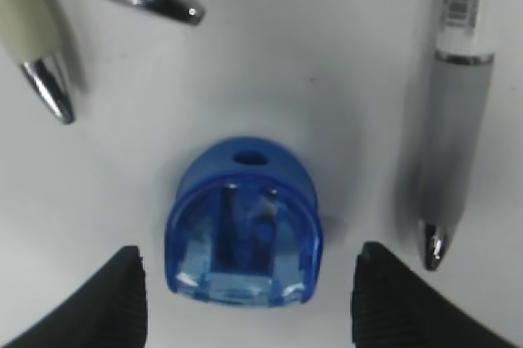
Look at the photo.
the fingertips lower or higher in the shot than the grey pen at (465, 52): Lower
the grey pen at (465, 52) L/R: Right
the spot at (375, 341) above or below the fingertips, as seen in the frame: Below
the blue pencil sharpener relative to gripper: Left 0.1 centimeters, up 1.0 centimeters, back 0.5 centimeters
